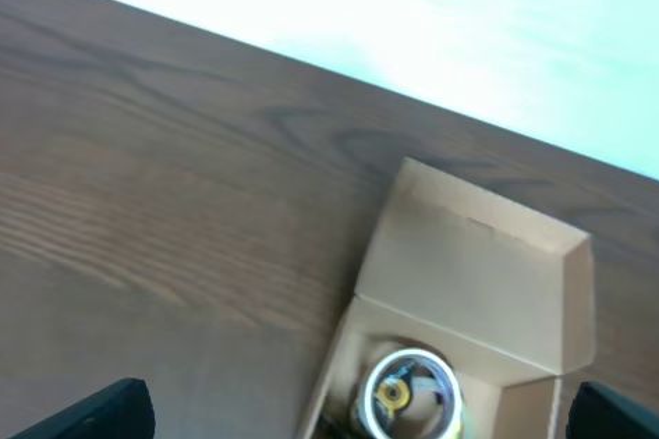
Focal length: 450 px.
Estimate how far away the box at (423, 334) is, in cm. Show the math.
True size: about 19.1 cm
Opposite edges: (349, 307), (559, 385)
Apparent size = sqrt((559 - 349)^2 + (385 - 307)^2) = 224 px
Distance from the camera = focal length * true size / apparent size = 450 * 19.1 / 224 = 38.4 cm
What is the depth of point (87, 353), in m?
0.413
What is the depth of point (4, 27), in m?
0.529
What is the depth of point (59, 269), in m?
0.437
